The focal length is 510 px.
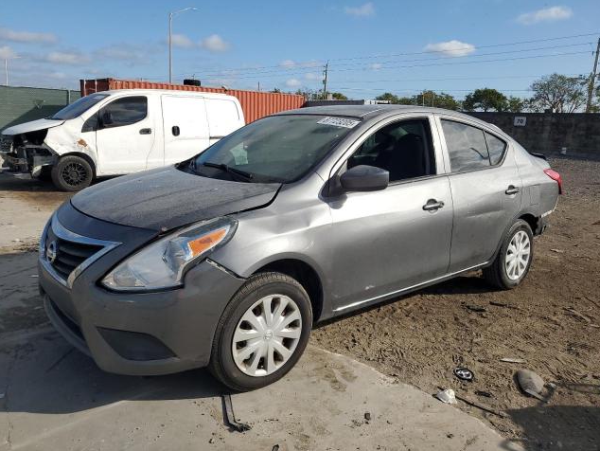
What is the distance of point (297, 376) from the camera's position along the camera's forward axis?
326 centimetres

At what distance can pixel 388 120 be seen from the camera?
385 cm

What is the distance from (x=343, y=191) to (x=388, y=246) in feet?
1.82

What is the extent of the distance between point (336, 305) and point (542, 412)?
1.37 metres

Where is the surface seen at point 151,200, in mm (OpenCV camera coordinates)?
(-919, -156, 3166)

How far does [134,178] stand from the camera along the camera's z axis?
12.7ft

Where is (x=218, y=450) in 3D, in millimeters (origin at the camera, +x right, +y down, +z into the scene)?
(-408, 1121, 2544)

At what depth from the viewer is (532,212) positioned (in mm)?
4843

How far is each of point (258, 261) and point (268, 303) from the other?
28cm

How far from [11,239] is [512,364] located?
568cm

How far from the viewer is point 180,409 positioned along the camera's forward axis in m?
2.86

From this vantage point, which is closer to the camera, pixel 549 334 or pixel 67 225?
pixel 67 225

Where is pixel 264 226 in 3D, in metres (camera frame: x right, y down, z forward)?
(-0.21, 0.01, 2.95)

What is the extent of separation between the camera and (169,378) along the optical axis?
3.16 m

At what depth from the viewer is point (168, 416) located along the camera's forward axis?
110 inches

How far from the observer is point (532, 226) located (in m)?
5.08

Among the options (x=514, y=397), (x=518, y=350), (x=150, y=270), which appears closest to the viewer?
(x=150, y=270)

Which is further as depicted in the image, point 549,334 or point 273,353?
point 549,334

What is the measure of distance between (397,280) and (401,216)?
483mm

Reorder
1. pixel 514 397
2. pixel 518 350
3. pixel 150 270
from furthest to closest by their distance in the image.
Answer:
pixel 518 350 > pixel 514 397 > pixel 150 270

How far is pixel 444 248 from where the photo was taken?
4013mm

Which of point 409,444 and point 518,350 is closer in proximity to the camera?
point 409,444

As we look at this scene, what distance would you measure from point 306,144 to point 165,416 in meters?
2.03
